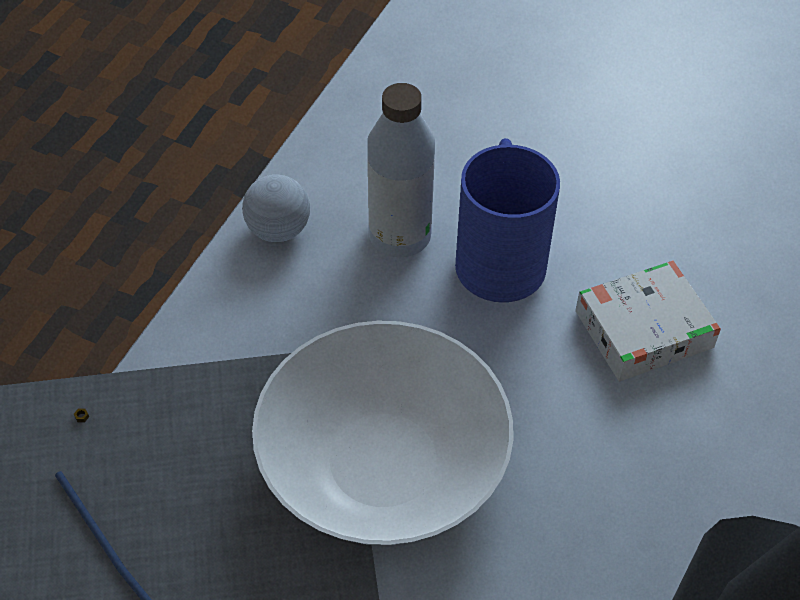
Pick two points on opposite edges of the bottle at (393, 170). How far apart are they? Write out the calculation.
True size: about 5.1 cm
Edges: (368, 170), (433, 170)
Apparent size = 433 - 368 = 65 px
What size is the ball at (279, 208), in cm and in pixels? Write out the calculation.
True size: about 5.5 cm
Edges: (242, 208), (309, 208)
Apparent size = 309 - 242 = 67 px
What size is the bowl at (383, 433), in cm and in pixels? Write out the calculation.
True size: about 18.6 cm
Edges: (252, 433), (512, 433)
Apparent size = 512 - 252 = 260 px
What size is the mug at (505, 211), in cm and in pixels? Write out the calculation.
True size: about 12.8 cm
Edges: (491, 300), (516, 145)
Apparent size = sqrt((516 - 491)^2 + (300 - 145)^2) = 157 px
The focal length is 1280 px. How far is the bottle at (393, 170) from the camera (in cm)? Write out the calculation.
Distance from the camera = focal length * true size / apparent size = 1280 * 5.1 / 65 = 100.4 cm
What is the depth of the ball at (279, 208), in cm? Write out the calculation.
Distance from the camera = focal length * true size / apparent size = 1280 * 5.5 / 67 = 105.1 cm
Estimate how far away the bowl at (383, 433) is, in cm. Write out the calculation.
Distance from the camera = focal length * true size / apparent size = 1280 * 18.6 / 260 = 91.6 cm
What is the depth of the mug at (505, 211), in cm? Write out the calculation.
Distance from the camera = focal length * true size / apparent size = 1280 * 12.8 / 157 = 104.4 cm
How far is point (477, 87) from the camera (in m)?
1.207
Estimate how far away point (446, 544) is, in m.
0.920
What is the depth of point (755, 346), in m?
1.028
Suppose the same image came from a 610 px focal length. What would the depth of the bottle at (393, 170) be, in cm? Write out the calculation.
Distance from the camera = focal length * true size / apparent size = 610 * 5.1 / 65 = 47.9 cm
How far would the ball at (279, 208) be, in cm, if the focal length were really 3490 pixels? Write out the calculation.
Distance from the camera = focal length * true size / apparent size = 3490 * 5.5 / 67 = 286.5 cm
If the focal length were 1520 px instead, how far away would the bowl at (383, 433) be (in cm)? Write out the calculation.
Distance from the camera = focal length * true size / apparent size = 1520 * 18.6 / 260 = 108.7 cm
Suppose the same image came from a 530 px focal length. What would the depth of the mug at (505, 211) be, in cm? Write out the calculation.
Distance from the camera = focal length * true size / apparent size = 530 * 12.8 / 157 = 43.2 cm
